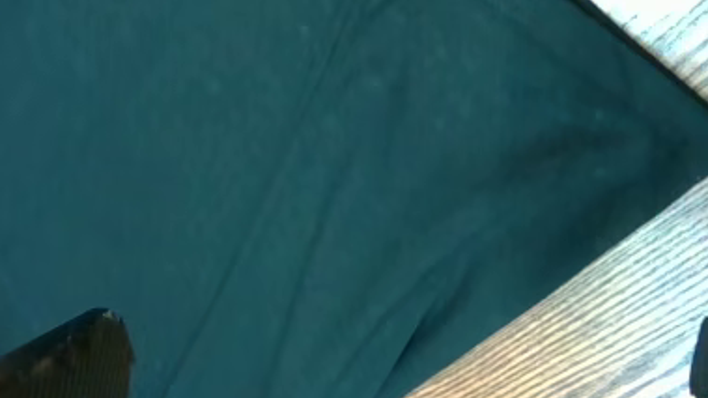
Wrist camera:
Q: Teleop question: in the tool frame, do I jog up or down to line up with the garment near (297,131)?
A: down
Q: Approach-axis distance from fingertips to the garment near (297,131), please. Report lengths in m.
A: 0.173m
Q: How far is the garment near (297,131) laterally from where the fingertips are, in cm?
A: left 5.2cm
